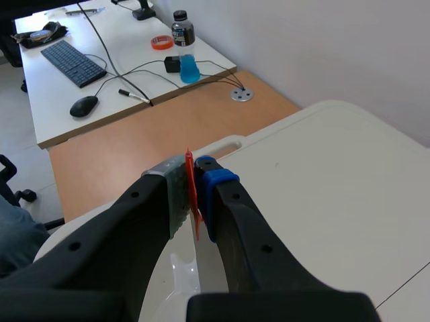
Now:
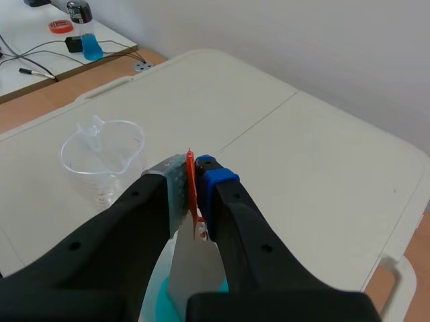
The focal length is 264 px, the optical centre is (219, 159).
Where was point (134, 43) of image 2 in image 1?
[233, 65]
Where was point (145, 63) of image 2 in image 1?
[244, 90]
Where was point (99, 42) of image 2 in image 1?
[198, 62]
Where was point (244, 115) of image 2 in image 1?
[407, 234]
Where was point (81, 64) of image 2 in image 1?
[177, 87]
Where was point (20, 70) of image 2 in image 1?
[119, 91]
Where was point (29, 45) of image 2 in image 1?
[132, 64]
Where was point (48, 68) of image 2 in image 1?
[144, 90]
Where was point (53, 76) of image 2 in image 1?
[148, 100]
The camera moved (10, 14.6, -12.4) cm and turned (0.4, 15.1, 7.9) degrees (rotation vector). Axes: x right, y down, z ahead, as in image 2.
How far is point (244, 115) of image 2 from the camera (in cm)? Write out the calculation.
In image 1: (407, 234)
Lens distortion: small
Without the rotation = (407, 234) rotated by (-0.4, -15.1, -7.9) degrees = (324, 207)
Shift in y = 207 - 115 = 92 px
Pixels from centre = 207 - 159 = 48 px
Depth = (focal length * move down - pixels from centre * move ahead) / shift = (264 * 14.6 - 48 * (-12.4)) / 92 = (3854.4 - (-595.2)) / 92 = 4449.6 / 92 = 48.4 cm
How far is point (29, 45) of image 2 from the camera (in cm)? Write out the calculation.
In image 1: (132, 64)
Lens distortion: small
Without the rotation = (132, 64) rotated by (-0.4, -15.1, -7.9) degrees = (31, 72)
Shift in y = 72 - 45 = 27 px
Pixels from centre = 72 - 159 = -87 px
Depth = (focal length * move down - pixels from centre * move ahead) / shift = (264 * 14.6 - (-87) * (-12.4)) / 27 = (3854.4 - 1078.8) / 27 = 2775.6 / 27 = 102.8 cm
